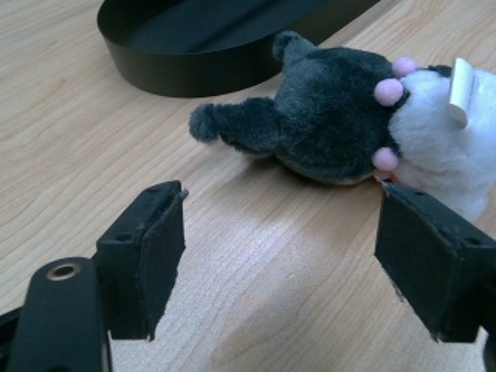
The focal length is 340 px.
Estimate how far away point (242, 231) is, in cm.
15.4
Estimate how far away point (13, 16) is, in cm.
33.3
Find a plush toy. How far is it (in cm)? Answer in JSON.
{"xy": [366, 117], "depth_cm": 13.3}
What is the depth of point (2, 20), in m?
0.329
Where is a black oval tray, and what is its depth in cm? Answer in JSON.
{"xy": [197, 62], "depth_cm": 20.0}
